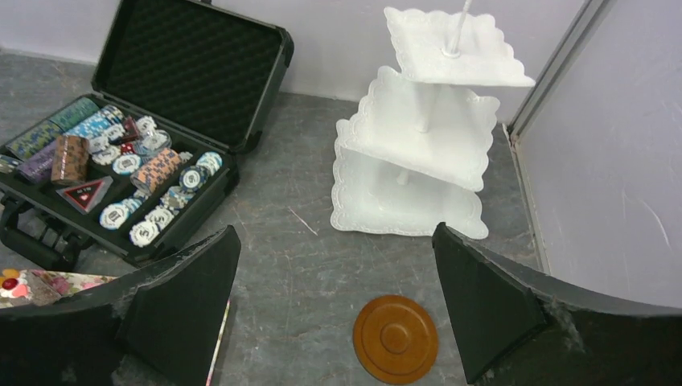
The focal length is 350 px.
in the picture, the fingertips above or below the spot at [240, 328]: above
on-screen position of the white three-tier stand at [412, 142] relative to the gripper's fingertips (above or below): above
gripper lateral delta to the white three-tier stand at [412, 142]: right: 10.5 centimetres
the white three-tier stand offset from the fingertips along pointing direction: 28.3 centimetres
